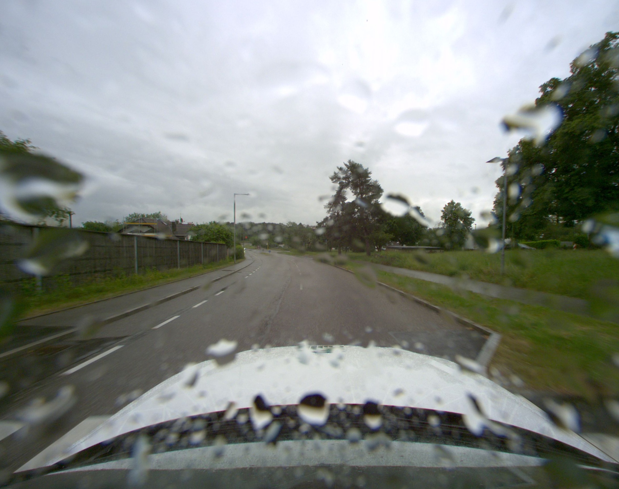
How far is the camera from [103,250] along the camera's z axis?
10938 mm

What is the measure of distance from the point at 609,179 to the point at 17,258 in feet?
100

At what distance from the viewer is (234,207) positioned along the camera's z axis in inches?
1182

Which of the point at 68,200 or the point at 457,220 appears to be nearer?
the point at 68,200

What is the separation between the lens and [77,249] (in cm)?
967

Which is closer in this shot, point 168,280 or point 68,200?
point 68,200

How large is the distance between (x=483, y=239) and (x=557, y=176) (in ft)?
143

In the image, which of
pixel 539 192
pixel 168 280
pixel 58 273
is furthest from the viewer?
pixel 539 192

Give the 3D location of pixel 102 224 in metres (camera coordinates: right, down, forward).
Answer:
(-33.29, -3.08, 42.55)

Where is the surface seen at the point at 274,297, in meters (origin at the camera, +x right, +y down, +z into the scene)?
(-1.16, 1.78, 8.68)

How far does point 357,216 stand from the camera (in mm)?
37690

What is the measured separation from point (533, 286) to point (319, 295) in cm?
750

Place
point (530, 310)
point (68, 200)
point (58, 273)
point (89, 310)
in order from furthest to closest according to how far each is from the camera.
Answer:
1. point (68, 200)
2. point (58, 273)
3. point (89, 310)
4. point (530, 310)

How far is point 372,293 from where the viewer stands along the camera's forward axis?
8.77 meters

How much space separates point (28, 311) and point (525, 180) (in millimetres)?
31737

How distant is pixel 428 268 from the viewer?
1566 centimetres

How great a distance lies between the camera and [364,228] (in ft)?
122

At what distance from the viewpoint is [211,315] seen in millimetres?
6497

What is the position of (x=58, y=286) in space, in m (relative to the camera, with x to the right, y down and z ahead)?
(-8.31, 1.38, 8.78)

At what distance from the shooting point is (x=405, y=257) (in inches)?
840

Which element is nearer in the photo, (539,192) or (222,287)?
(222,287)

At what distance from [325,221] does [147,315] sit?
44.6 metres

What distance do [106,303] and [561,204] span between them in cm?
2906
